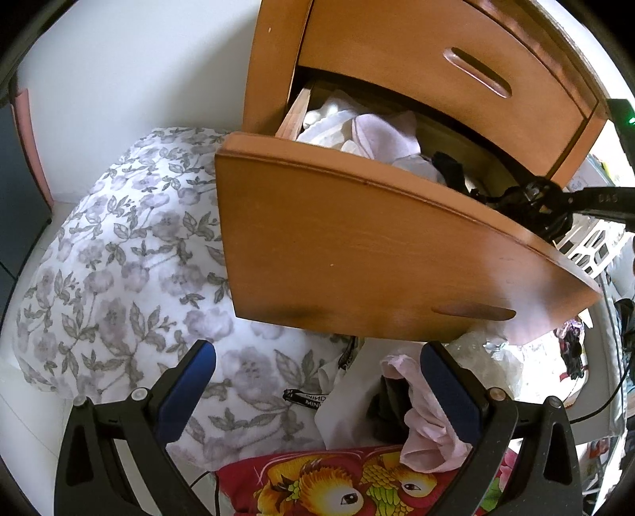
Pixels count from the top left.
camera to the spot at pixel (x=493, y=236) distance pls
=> 91 mm
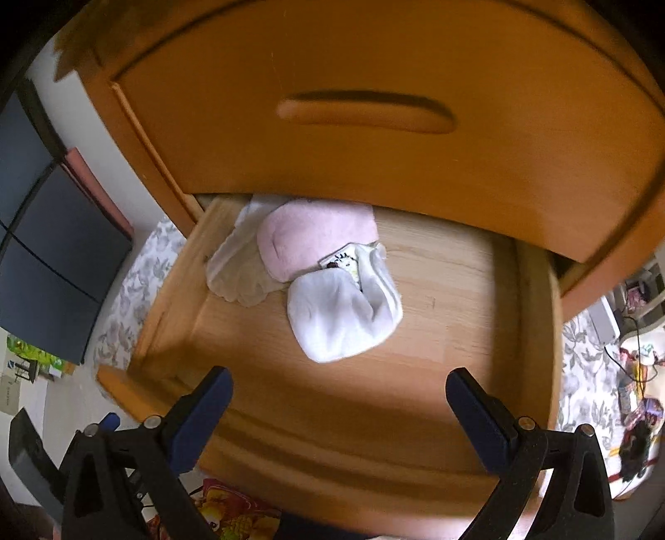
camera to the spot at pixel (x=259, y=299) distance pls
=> 257 mm
